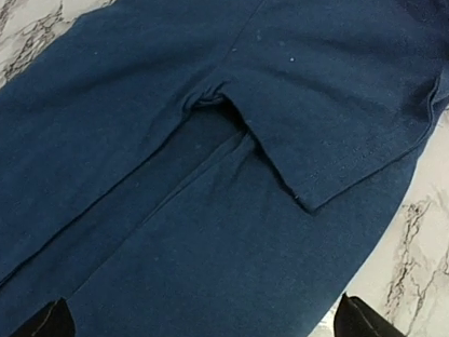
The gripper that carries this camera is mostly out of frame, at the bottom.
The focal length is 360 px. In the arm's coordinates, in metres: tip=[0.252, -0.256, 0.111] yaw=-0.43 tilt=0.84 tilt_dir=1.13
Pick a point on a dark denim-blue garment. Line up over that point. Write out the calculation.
Dark denim-blue garment: pixel (191, 170)
Going straight down, the gripper lands at: (204, 303)
Offset right in the image ~ -0.007 m
Offset up in the image ~ 0.077 m
Image right, in the arm's axes = (cos(yaw), sin(yaw)) = (cos(-0.43), sin(-0.43)) = (0.909, -0.417)
Image up, in the arm's axes = (-sin(yaw), cos(yaw)) = (0.417, 0.909)
Move = offset right * image right + offset up * image up = -0.007 * (0.909, -0.417) + 0.077 * (0.417, 0.909) = (0.026, 0.073) m
New position = tip + move = (0.252, -0.256) + (0.026, 0.073) = (0.278, -0.183) m
Distance to move = sqrt(0.026**2 + 0.073**2) = 0.077 m
Lined up already (within 0.02 m)? 0.077 >= 0.02, so no
